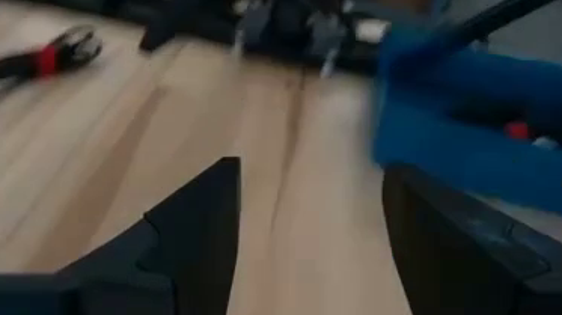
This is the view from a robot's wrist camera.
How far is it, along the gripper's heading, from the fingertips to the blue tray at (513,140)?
26 cm.
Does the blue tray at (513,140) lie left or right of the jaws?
Right.
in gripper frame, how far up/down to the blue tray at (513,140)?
Down 11 cm.
